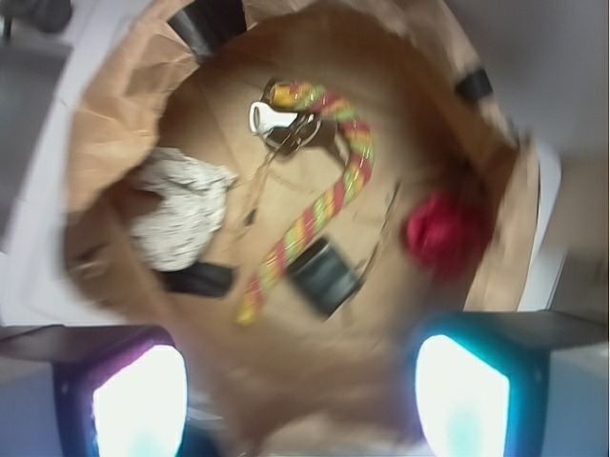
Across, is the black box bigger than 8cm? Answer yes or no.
no

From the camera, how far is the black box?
22.9cm

